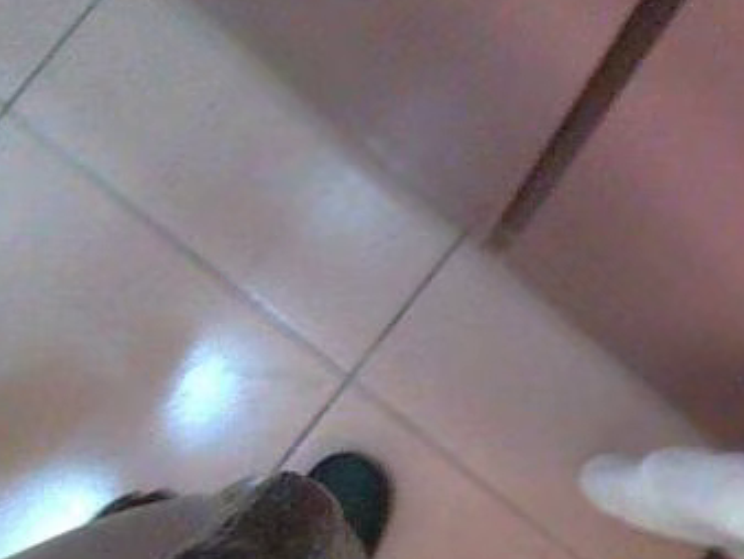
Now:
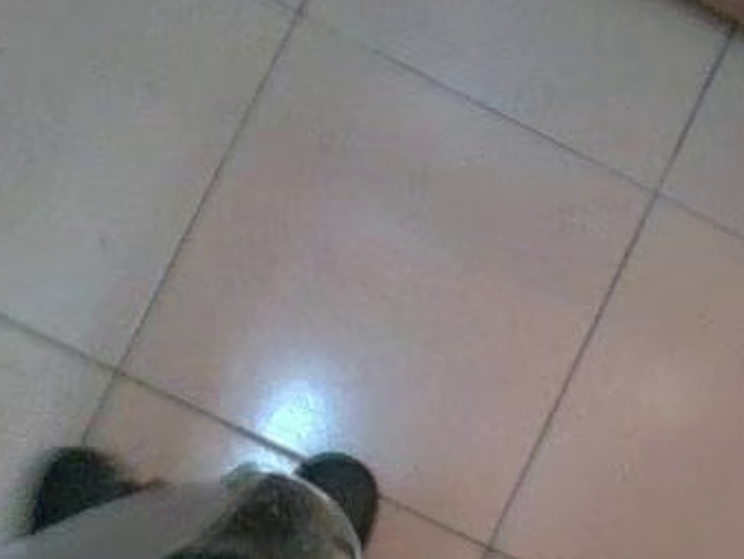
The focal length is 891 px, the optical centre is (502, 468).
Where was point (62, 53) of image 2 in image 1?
out of view
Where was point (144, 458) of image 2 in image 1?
out of view
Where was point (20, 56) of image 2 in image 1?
out of view
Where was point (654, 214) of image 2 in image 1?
[344, 398]
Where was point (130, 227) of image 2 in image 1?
out of view
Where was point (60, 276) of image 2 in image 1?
out of view
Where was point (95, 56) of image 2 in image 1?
out of view
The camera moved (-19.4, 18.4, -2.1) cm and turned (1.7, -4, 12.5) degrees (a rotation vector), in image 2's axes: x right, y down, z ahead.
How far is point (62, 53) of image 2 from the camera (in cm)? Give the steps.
Match in image 1: out of view, so can't triangulate
Depth by eye ≈ 65.0 cm
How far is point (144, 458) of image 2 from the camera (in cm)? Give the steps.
Match in image 1: out of view, so can't triangulate
Depth by eye ≈ 65.1 cm
